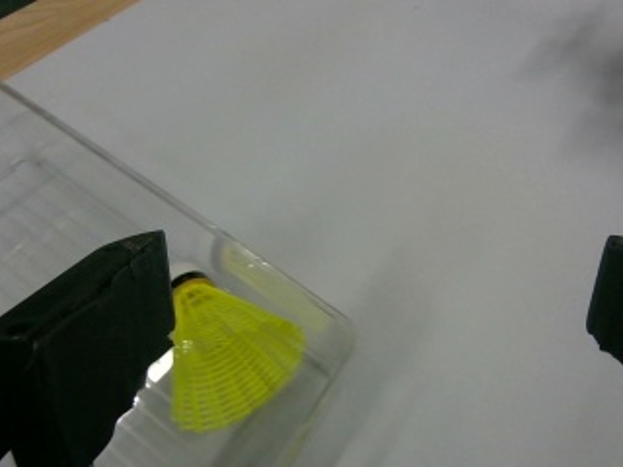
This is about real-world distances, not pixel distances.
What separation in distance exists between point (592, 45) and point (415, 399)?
1.165 ft

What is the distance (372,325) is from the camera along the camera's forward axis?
23.8 centimetres

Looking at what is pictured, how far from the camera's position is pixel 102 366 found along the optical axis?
2.64 inches

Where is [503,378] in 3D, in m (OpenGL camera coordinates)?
(0.106, -0.080, -0.225)

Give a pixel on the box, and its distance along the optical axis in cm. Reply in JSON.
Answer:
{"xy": [53, 209], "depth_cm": 27.3}

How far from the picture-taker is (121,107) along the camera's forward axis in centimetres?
31.5

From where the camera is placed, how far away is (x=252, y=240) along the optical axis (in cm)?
26.4

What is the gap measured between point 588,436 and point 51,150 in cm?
36.8

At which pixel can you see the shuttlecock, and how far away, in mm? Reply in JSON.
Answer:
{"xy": [224, 355], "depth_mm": 206}

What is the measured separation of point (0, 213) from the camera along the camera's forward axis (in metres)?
0.272

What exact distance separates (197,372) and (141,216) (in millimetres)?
112

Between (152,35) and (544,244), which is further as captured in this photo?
(152,35)

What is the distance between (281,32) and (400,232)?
0.211m

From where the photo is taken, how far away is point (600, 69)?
0.347 metres

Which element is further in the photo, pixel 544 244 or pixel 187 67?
pixel 187 67

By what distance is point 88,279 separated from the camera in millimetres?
70

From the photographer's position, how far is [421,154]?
0.300 meters

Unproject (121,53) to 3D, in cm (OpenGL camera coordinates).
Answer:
(-14.9, 14.2, -34.2)

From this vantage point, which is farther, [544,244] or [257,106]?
[257,106]
